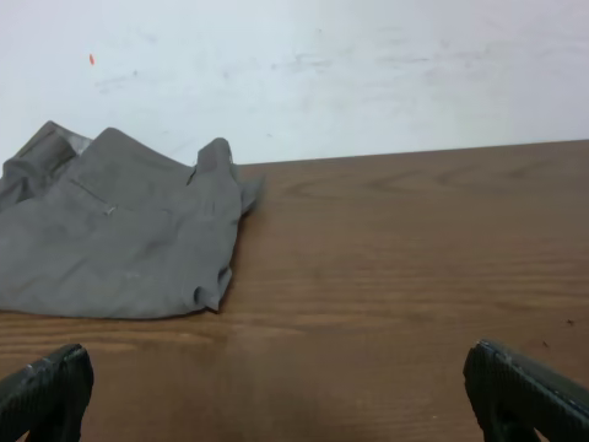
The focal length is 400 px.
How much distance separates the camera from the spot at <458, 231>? 0.446 meters, roughly.
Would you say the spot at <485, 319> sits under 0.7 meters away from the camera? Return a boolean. true
